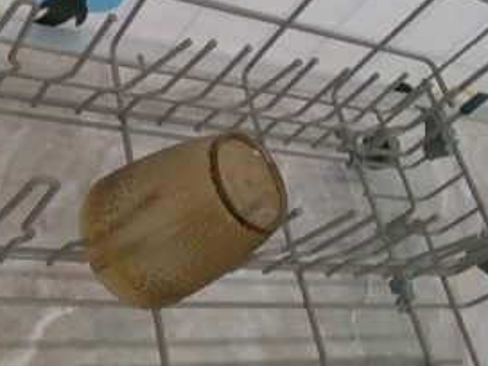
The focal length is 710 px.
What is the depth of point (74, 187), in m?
0.451
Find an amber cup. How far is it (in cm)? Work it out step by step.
Pixel: (176, 217)
Endpoints: (90, 262), (279, 174)
Size in pixels = sqrt((279 - 90)^2 + (262 - 174)^2) = 208 px
Real size ≈ 9.7 cm
Depth = focal length * real size / size in pixels = 710 * 9.7 / 208 = 33.1 cm
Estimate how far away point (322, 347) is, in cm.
42.7
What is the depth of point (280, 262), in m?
0.479
